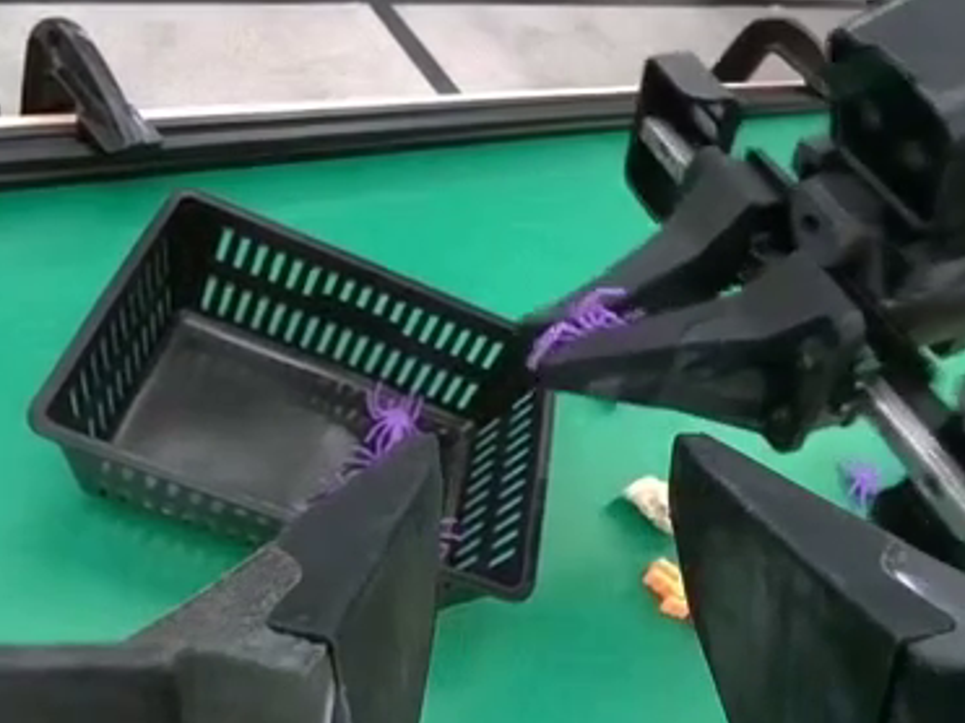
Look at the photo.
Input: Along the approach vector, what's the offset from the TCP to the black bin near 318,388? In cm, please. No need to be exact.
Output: 22 cm
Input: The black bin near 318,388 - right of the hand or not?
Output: no
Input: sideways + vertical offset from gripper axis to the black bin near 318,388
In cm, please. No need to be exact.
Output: 8 cm left, 8 cm down
